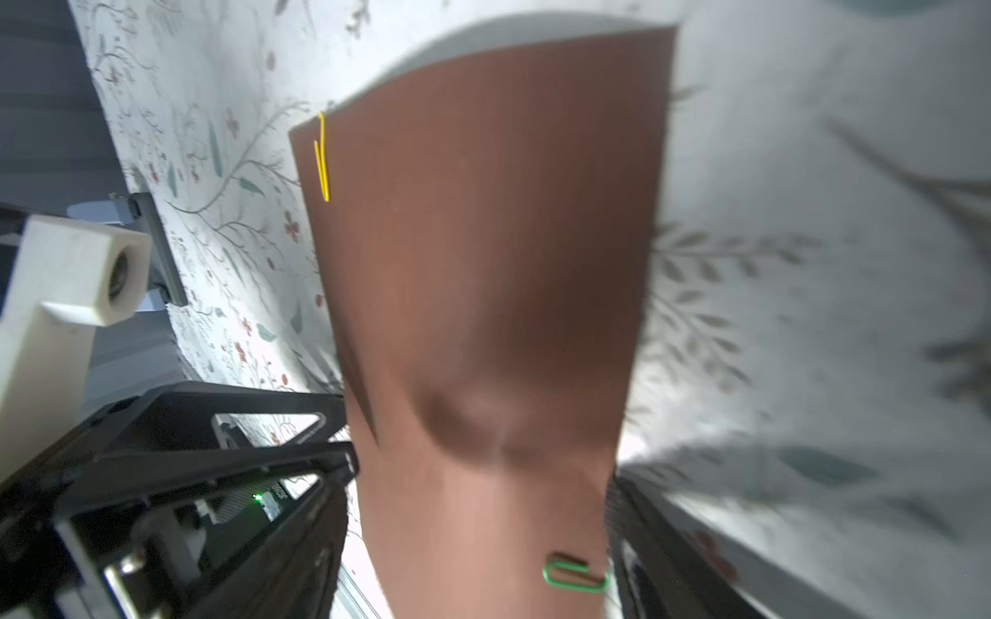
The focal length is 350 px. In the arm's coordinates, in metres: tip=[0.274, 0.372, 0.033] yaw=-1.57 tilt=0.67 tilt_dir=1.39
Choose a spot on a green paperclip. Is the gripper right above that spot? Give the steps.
Green paperclip: pixel (569, 566)
Where the gripper would land: (520, 459)
Error right in the image ≈ 0.018 m
Error up in the image ≈ -0.032 m
Image right, in the arm's axes = (cos(yaw), sin(yaw)) = (cos(-1.57), sin(-1.57)) = (0.001, -1.000)
Image up, in the arm's axes = (-sin(yaw), cos(yaw)) = (1.000, 0.001)
Move = error right × image right + error up × image up = 0.018 × (0.001, -1.000) + (-0.032) × (1.000, 0.001) = (-0.032, -0.018) m
Goal = tip + move = (0.274, 0.372) + (-0.032, -0.018) = (0.242, 0.354) m
Distance to move = √((-0.032)² + (-0.018)²) = 0.037 m
Lined up (within 0.02 m)? 0.037 ≥ 0.02, so no
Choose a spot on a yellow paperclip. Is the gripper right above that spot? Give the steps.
Yellow paperclip: pixel (318, 145)
Where the gripper would land: (520, 459)
Error right in the image ≈ -0.096 m
Error up in the image ≈ 0.088 m
Image right, in the arm's axes = (cos(yaw), sin(yaw)) = (cos(-1.57), sin(-1.57)) = (0.001, -1.000)
Image up, in the arm's axes = (-sin(yaw), cos(yaw)) = (1.000, 0.001)
Move = error right × image right + error up × image up = -0.096 × (0.001, -1.000) + 0.088 × (1.000, 0.001) = (0.088, 0.096) m
Goal = tip + move = (0.274, 0.372) + (0.088, 0.096) = (0.362, 0.468) m
Distance to move = √(0.088² + 0.096²) = 0.130 m
Lined up (within 0.02 m)? 0.130 ≥ 0.02, so no
